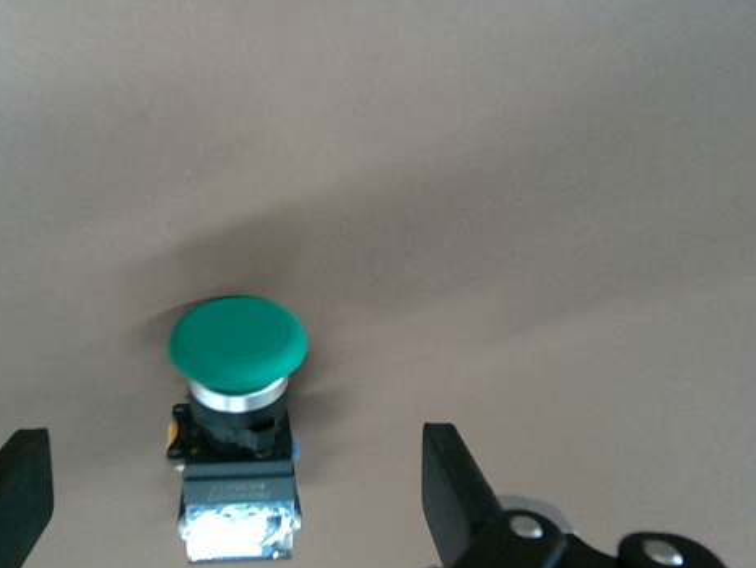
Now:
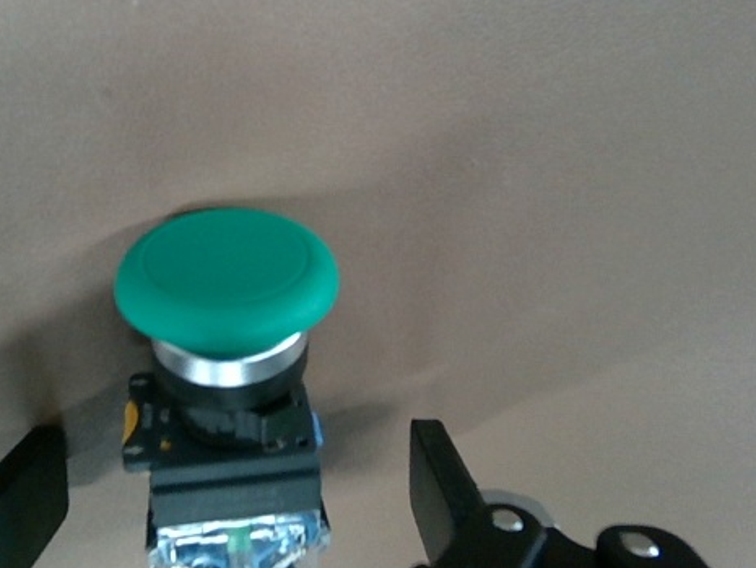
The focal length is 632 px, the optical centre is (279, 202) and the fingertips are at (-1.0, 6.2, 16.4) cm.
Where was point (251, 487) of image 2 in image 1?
[248, 481]
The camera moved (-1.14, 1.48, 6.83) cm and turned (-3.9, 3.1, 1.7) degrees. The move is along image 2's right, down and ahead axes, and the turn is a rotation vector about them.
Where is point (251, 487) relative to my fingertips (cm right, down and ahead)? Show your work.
Same point in image 1: (248, 481)
Lens distortion: small
With the camera's turn undone = (248, 481) rotated by (3.9, -3.1, -1.7) degrees = (222, 433)
Shift in y = 433 - 487 = -54 px
Pixels from centre = 433 - 202 = 231 px
Depth = (focal length * move down - pixels from centre * move ahead) / shift = (632 * 1.48 - 231 * 6.83) / (-54) = (935.36 - 1577.73) / (-54) = -642.37 / (-54) = 11.9 cm
Right of the camera = (x - centre x) * depth / focal length = (251 - 279) * 11.9 / 632 = -0.5 cm
Down from the camera = (y - centre y) * depth / focal length = (487 - 202) * 11.9 / 632 = 5.4 cm
Offset = (right, down, depth) - fingertips = (-0.5, 5.4, 11.9) - (-1.0, 6.2, 16.4) = (0.5, -0.8, -4.5) cm
Between the fingers? maybe
